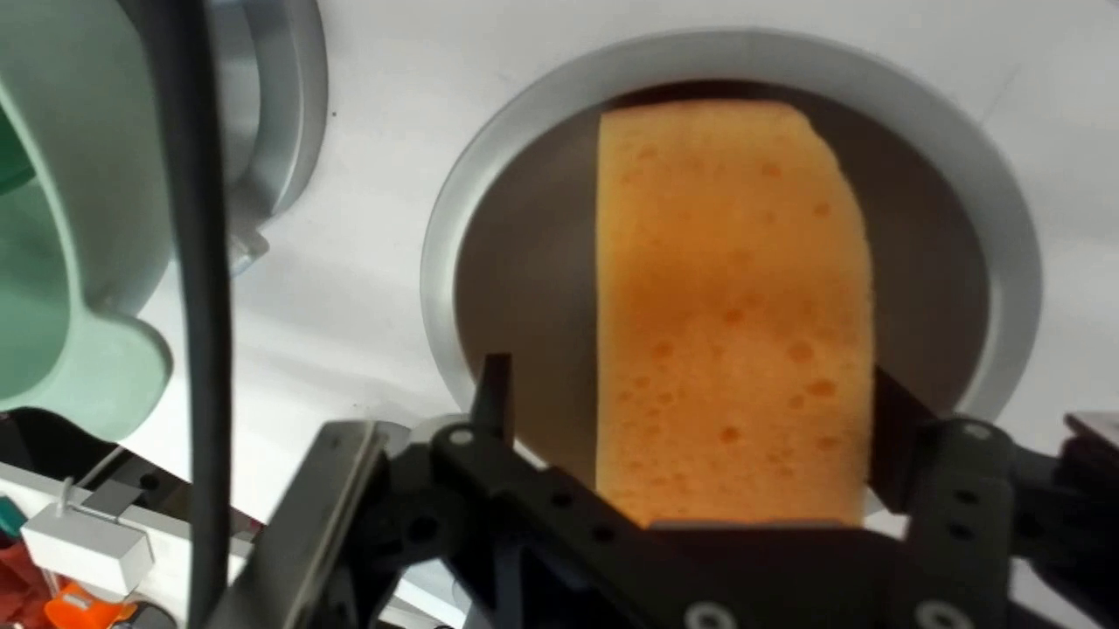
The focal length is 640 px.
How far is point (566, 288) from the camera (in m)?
0.185
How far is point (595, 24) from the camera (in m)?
0.149
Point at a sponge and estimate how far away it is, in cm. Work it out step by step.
Pixel: (736, 326)
Opposite edges: (598, 312), (871, 312)
Size in the image = 871 - 598 = 273 px
True size ≈ 5.5 cm
Distance = focal length * true size / size in the image = 640 * 5.5 / 273 = 12.9 cm
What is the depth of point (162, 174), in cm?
13.8
